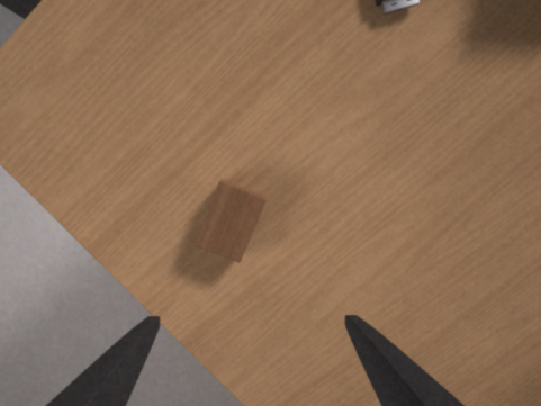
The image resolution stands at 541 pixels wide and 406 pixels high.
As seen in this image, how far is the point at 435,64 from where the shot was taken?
0.255 metres

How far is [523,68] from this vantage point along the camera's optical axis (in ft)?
0.850

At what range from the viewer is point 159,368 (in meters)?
1.070

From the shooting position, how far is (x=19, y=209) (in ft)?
3.230

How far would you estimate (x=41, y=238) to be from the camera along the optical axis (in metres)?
0.998

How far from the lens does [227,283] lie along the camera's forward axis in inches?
10.47

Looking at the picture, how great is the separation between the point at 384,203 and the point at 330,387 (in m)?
0.166

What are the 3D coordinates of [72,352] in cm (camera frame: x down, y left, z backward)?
(51.4, 67.8, -104.7)

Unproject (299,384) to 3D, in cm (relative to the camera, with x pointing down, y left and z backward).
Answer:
(15.9, -2.5, -28.0)

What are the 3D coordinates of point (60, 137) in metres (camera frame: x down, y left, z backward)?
(-0.049, 0.162, -0.246)

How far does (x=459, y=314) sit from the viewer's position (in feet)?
0.917

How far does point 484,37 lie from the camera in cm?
25.5

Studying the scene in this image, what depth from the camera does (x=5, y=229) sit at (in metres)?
0.989
